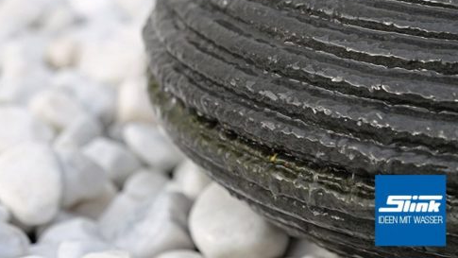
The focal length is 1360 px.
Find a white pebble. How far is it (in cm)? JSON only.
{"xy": [28, 181], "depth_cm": 83.0}
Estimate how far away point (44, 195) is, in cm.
82.9
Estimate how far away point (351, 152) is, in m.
0.670
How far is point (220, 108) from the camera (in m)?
0.725
